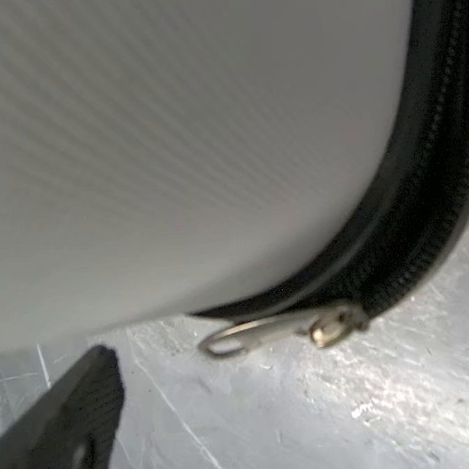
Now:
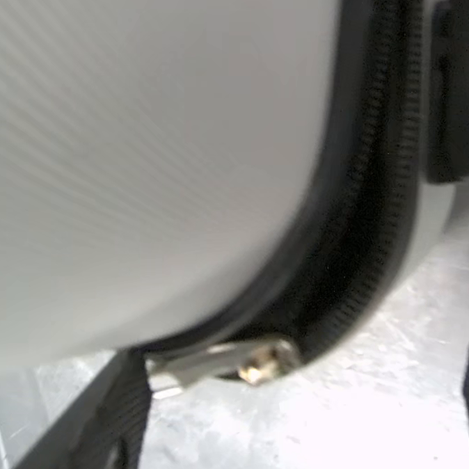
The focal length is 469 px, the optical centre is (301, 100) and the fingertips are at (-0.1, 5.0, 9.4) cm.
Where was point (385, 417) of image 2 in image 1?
[413, 361]
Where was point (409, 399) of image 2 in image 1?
[437, 346]
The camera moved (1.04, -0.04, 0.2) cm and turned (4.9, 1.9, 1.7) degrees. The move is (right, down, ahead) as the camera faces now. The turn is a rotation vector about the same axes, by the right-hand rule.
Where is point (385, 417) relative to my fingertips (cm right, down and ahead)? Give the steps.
Same point in image 1: (413, 361)
Lens distortion: small
Without the rotation = (413, 361) rotated by (-4.9, -1.9, -1.7) degrees = (411, 410)
Shift in x = 411 − 385 = 26 px
Pixels from centre = 411 − 301 = 110 px
Depth = (focal length × move right − pixels from centre × move ahead) ÷ shift = (469 × 1.04 − 110 × 0.2) ÷ 26 = (487.76 − 22) ÷ 26 = 465.76 ÷ 26 = 17.9 cm
Right of the camera ≈ 3.2 cm
Down from the camera ≈ 11.4 cm
Offset = (right, down, depth) − fingertips = (3.2, 11.4, 17.9) − (-0.1, 5.0, 9.4) = (3.3, 6.4, 8.5) cm
Is that point where the fingertips would close? no
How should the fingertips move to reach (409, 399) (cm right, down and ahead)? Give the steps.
Same point in image 1: (437, 346)
Lens distortion: small
Without the rotation = (437, 346) rotated by (-4.9, -1.9, -1.7) degrees = (435, 393)
Shift in x = 435 − 409 = 26 px
Pixels from centre = 435 − 301 = 134 px
Depth = (focal length × move right − pixels from centre × move ahead) ÷ shift = (469 × 1.04 − 134 × 0.2) ÷ 26 = (487.76 − 26.8) ÷ 26 = 460.96 ÷ 26 = 17.7 cm
Right of the camera ≈ 4.1 cm
Down from the camera ≈ 10.6 cm
Offset = (right, down, depth) − fingertips = (4.1, 10.6, 17.7) − (-0.1, 5.0, 9.4) = (4.2, 5.6, 8.3) cm
Is that point where the fingertips would close? no
